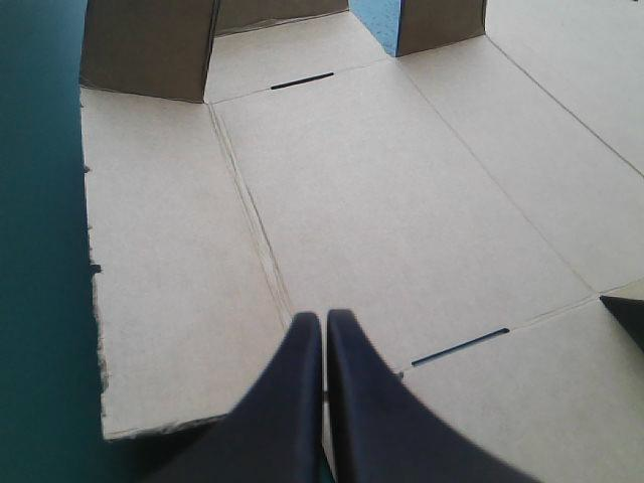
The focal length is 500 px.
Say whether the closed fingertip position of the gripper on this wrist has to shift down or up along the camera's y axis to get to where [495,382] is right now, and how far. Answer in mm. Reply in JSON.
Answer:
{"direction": "down", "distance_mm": 56}

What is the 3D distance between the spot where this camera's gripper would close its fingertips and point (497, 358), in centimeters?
18.7

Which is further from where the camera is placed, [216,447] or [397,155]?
[397,155]

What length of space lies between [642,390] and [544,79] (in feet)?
0.916

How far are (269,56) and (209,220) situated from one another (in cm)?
21.0

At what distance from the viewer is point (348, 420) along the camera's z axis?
7.4 cm

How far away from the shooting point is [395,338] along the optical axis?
0.931 ft

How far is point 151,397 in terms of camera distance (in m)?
0.254

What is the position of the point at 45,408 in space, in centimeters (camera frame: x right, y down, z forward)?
(-14.4, 10.1, 26.6)

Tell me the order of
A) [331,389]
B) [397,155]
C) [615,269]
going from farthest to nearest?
[397,155] → [615,269] → [331,389]

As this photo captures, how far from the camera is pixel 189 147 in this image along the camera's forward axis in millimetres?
399

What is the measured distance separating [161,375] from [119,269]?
8.0cm

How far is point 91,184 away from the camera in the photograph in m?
0.357

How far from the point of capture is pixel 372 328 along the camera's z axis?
28.8cm

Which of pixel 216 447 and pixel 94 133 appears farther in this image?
pixel 94 133

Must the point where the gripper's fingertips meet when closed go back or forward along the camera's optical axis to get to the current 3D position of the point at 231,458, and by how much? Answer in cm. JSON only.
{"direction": "back", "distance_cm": 5.7}

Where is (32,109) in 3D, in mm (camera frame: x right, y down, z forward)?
(-249, -94, 439)

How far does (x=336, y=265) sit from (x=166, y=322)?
108 millimetres

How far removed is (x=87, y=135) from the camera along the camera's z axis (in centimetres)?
39.4

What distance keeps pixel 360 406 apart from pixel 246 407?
0.058ft

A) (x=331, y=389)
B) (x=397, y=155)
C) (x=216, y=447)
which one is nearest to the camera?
(x=216, y=447)

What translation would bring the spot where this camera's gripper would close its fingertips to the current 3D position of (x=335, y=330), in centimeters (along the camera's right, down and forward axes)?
(0.2, -0.8, -1.7)

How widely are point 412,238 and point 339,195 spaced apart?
6.2 centimetres

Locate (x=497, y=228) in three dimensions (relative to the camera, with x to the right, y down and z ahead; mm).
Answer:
(120, 8, 333)

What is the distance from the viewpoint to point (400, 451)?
64 millimetres

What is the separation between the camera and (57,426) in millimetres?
259
